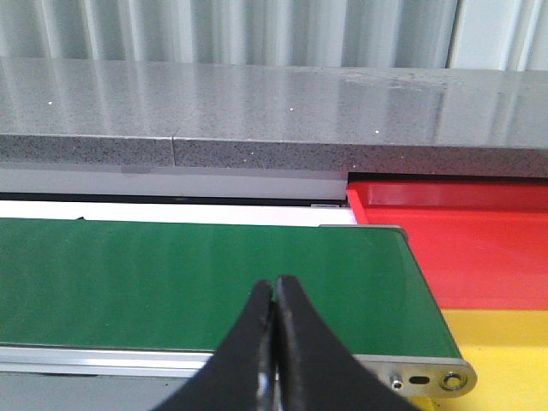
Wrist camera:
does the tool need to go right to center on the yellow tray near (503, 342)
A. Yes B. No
A
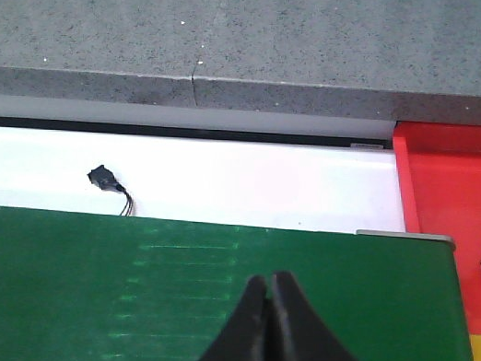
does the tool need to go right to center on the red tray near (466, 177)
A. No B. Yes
B
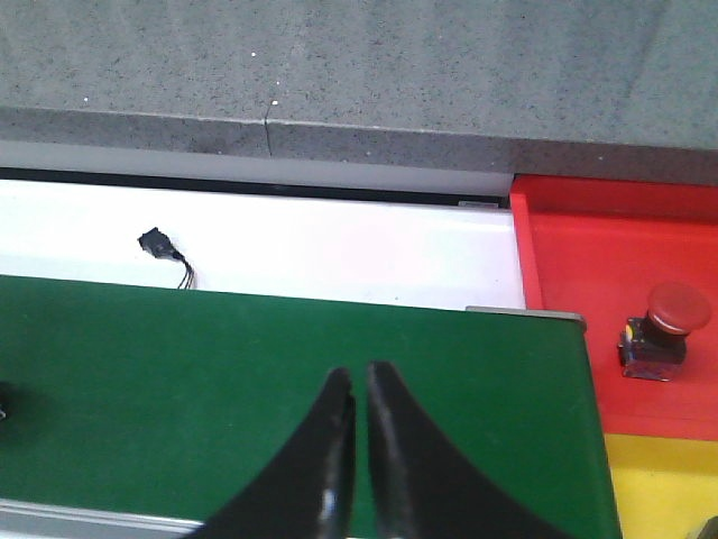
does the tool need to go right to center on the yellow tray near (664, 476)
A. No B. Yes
B
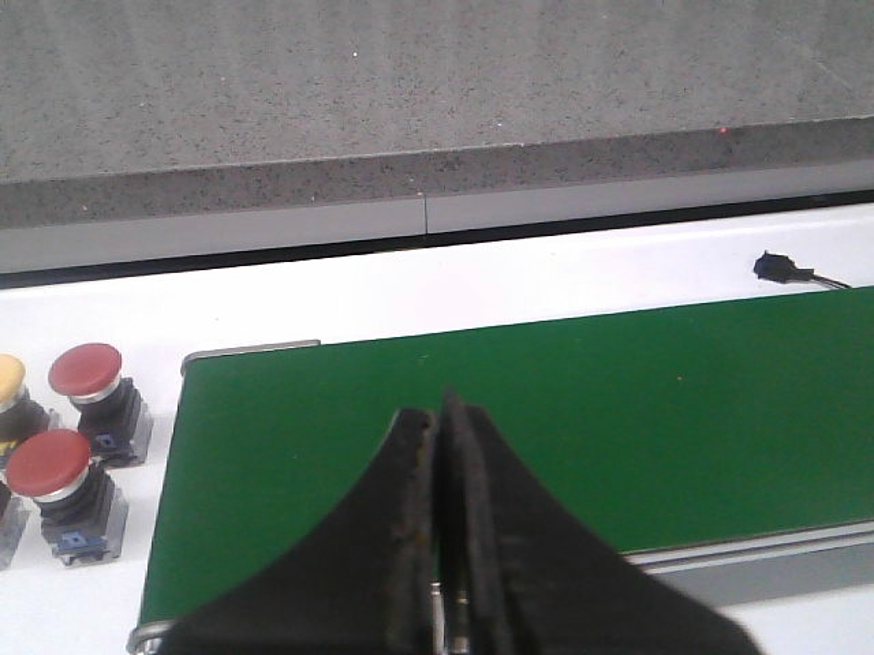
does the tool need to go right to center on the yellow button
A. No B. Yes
A
